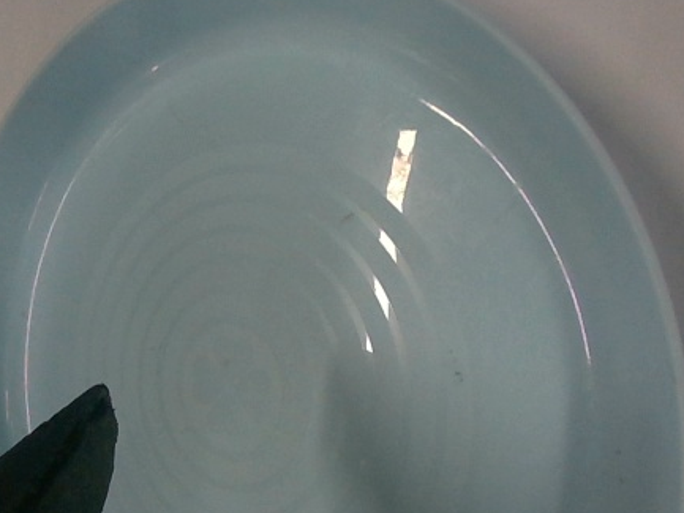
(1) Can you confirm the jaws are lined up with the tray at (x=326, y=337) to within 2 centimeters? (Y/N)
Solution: Y
